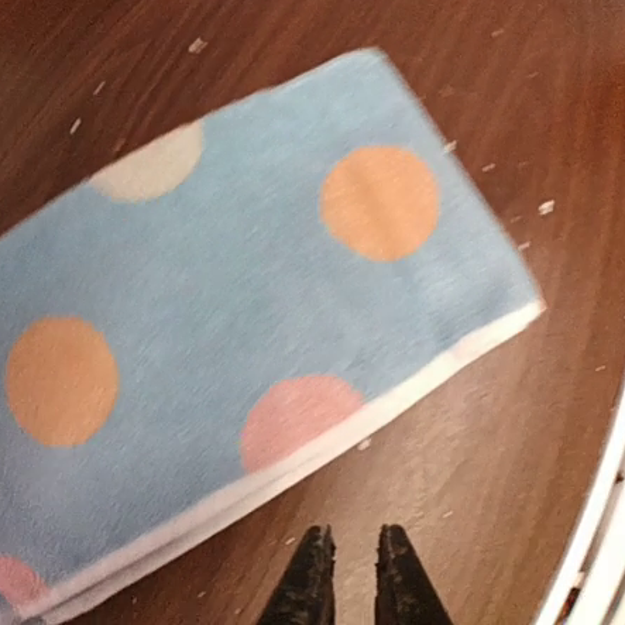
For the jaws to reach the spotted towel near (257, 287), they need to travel one inch left, one inch up and four inches forward.
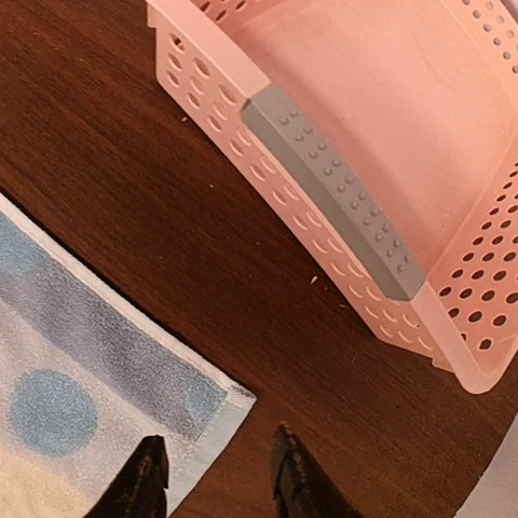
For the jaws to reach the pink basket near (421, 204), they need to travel five inches right, one inch up and five inches forward.
